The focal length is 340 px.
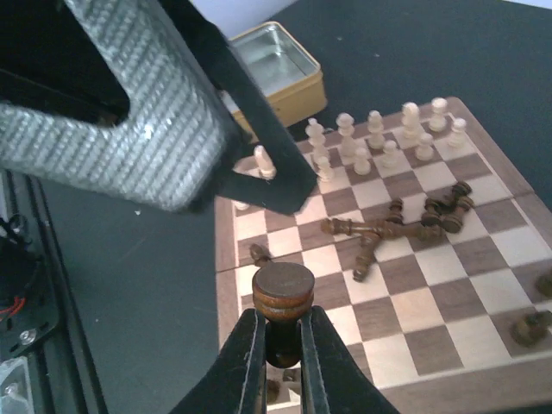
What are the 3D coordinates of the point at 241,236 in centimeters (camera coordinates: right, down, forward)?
(-3.1, 2.9, 33.9)

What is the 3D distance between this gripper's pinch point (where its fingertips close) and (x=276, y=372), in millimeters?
186

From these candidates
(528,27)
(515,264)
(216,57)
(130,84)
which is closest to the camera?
(130,84)

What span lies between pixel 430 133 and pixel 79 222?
1.485 feet

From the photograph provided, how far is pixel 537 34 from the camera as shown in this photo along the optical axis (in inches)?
16.84

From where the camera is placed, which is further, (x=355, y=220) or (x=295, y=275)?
(x=355, y=220)

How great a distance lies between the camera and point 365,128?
38.0 centimetres

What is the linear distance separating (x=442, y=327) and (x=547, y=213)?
131 mm

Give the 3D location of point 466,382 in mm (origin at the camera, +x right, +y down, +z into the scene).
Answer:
(128, 116, 221)

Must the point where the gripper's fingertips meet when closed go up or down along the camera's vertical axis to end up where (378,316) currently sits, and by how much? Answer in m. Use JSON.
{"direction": "down", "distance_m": 0.050}

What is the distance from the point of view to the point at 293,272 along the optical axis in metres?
0.087

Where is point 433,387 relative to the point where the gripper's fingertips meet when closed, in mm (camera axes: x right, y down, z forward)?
(105, 87, 129)

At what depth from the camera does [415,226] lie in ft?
0.935

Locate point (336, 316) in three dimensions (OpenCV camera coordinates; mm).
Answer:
(51, 87, 268)

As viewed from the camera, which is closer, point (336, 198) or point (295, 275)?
point (295, 275)

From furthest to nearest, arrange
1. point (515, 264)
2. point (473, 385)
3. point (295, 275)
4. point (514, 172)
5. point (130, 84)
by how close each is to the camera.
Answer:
point (514, 172) → point (515, 264) → point (473, 385) → point (295, 275) → point (130, 84)

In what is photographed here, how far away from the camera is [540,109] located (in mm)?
359

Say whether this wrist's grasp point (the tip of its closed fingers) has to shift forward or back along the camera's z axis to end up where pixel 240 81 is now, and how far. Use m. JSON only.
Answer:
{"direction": "forward", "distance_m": 0.021}

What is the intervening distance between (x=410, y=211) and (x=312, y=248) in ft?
0.308

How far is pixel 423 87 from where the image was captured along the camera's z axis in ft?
1.401

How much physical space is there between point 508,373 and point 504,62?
1.225 ft

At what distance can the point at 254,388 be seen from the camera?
0.189 feet

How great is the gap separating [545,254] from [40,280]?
509mm

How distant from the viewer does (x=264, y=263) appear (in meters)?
0.305

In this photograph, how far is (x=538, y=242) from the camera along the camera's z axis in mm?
258

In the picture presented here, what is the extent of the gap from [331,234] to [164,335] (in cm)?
18.9

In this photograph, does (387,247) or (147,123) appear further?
(387,247)
